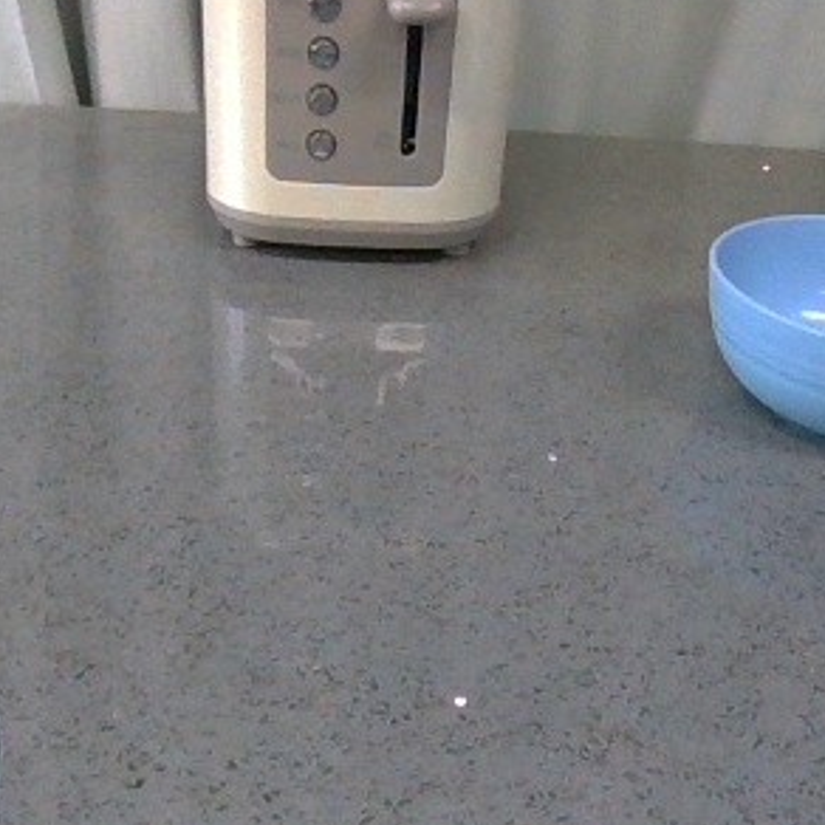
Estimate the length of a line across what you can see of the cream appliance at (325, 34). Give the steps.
Actual size ~ 14.2 cm
Edge pixels: (205, 30), (515, 41)
Size in the image = sqrt((515 - 205)**2 + (41 - 30)**2) = 310 px
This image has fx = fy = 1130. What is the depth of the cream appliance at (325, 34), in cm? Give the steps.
Distance from the camera = focal length * actual size / size in the image = 1130 * 14.2 / 310 = 51.8 cm
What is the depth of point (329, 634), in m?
0.33
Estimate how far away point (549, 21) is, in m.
0.74
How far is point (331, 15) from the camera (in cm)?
49.5
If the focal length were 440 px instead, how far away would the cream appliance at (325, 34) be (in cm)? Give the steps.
Distance from the camera = focal length * actual size / size in the image = 440 * 14.2 / 310 = 20.2 cm
